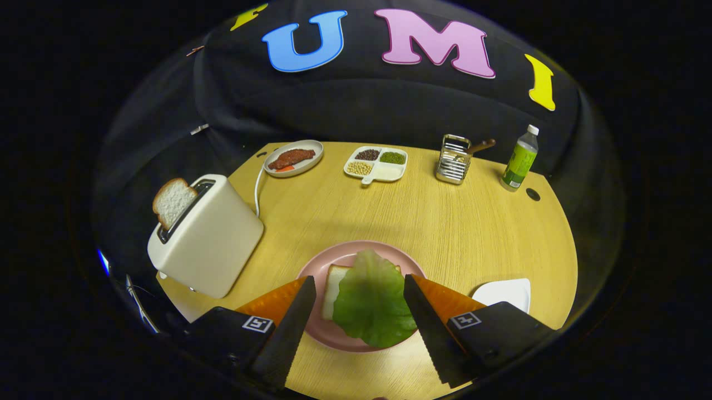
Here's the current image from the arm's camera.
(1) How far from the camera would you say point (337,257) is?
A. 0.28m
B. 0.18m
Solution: A. 0.28m
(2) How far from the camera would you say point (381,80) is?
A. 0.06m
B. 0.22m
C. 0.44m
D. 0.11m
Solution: C. 0.44m
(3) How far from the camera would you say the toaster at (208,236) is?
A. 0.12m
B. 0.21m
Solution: B. 0.21m
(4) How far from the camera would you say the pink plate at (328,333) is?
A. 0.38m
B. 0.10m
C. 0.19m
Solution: C. 0.19m
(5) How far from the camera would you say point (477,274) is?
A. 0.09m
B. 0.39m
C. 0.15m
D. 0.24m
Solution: D. 0.24m
